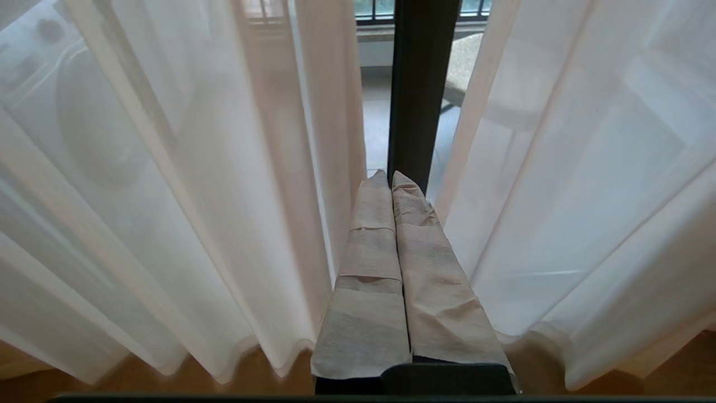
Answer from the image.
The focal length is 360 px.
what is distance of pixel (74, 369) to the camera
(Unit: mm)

It's 1036 mm away.

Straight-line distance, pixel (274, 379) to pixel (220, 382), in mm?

Around 150 mm.

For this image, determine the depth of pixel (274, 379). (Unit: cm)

The depth is 103 cm.

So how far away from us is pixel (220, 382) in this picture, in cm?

Roughly 102 cm from the viewpoint.

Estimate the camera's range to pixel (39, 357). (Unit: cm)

It's roughly 95 cm from the lens.

